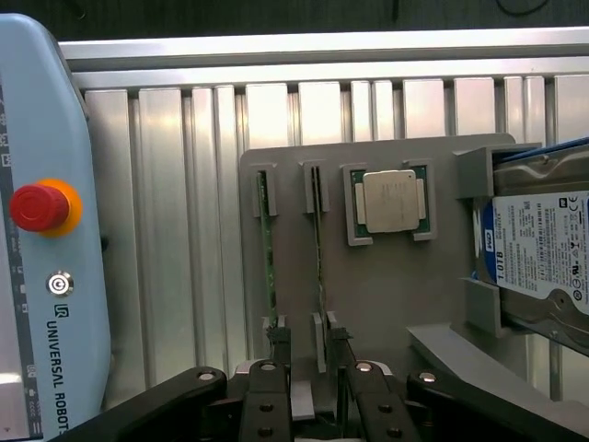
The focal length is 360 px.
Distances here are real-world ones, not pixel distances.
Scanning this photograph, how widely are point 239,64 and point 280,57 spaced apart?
3.2 centimetres

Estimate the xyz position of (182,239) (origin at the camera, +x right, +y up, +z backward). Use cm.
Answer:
(-8.4, -1.1, -27.4)

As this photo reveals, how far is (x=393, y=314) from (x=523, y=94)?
0.653ft

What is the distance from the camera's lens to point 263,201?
0.244m

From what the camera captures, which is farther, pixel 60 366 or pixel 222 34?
pixel 222 34

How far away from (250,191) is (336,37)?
0.133 meters

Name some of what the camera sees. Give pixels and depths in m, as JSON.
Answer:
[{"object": "grey holder tray", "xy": [387, 303], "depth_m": 0.272}, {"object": "ram", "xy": [318, 248], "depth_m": 0.256}, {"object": "teach pendant", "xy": [46, 303], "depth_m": 0.235}]

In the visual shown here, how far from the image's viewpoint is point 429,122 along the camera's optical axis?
0.276 metres

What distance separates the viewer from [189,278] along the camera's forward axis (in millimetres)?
275

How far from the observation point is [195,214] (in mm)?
275

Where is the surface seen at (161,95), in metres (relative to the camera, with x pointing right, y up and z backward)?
(-0.099, 0.097, -0.270)

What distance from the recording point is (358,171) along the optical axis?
25.9 cm

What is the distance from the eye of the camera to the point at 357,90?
0.902 feet

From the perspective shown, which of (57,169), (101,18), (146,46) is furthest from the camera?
(101,18)

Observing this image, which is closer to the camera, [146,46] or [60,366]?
[60,366]

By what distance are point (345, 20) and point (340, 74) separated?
0.998 metres

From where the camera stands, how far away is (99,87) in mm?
266

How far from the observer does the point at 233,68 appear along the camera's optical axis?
0.889 ft
